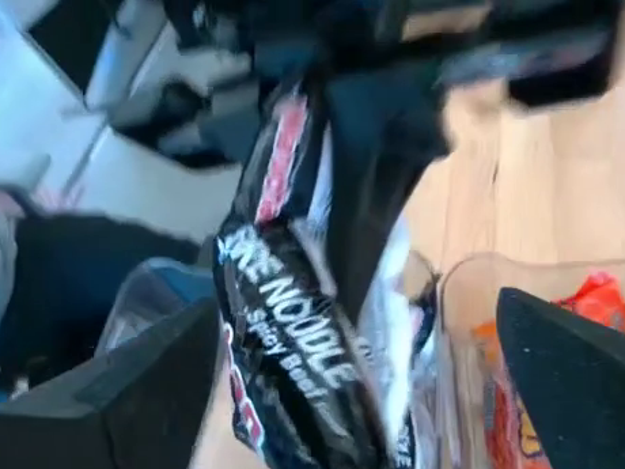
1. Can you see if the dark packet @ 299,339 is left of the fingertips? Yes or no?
yes
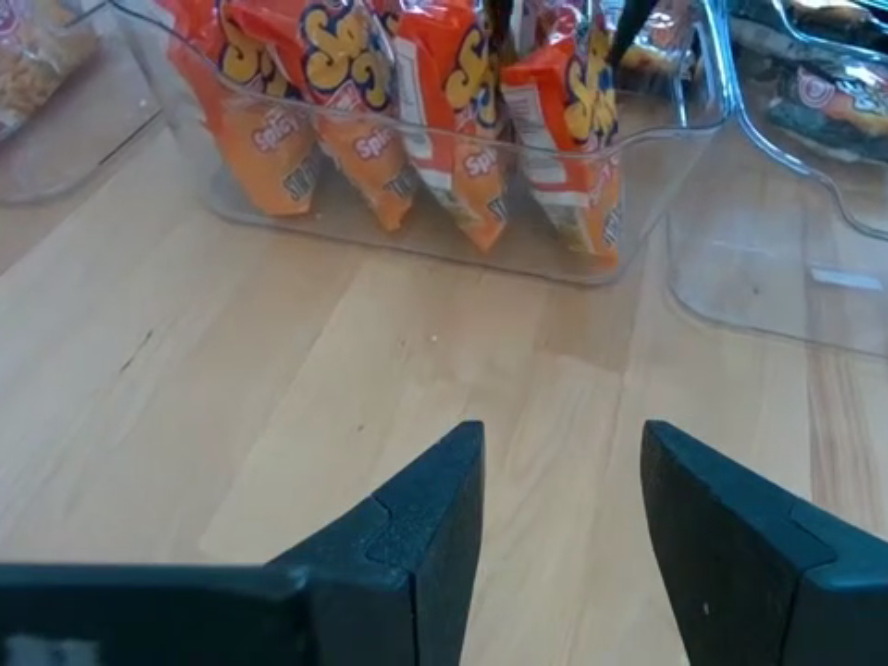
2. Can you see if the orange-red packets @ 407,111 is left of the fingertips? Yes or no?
yes
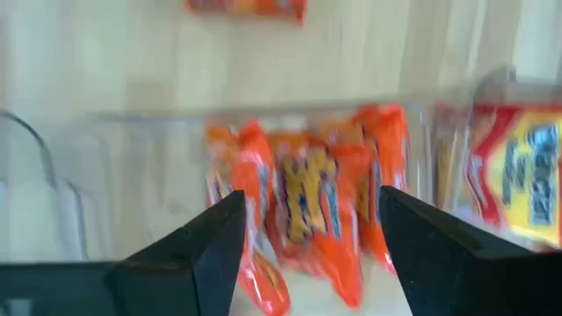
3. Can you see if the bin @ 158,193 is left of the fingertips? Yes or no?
yes
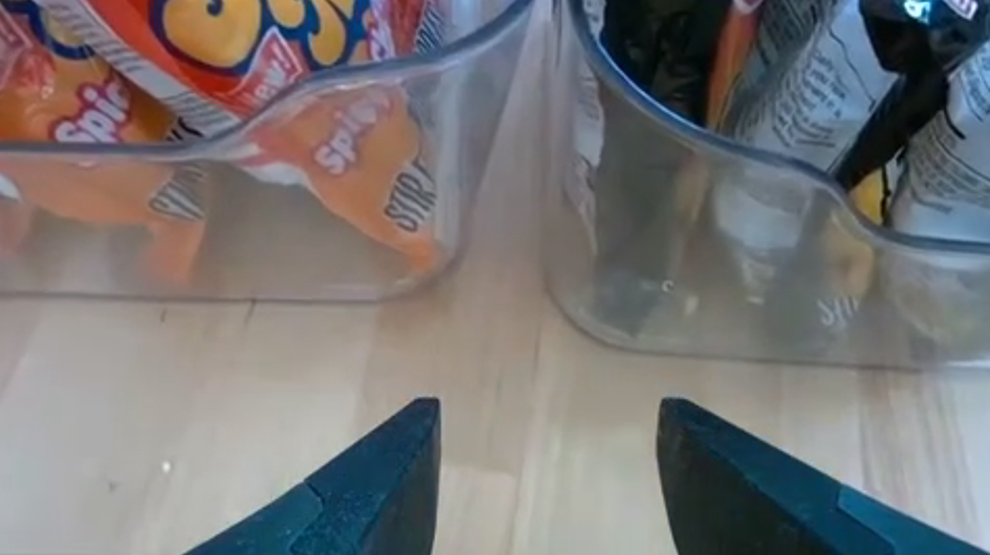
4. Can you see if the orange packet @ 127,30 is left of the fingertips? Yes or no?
yes
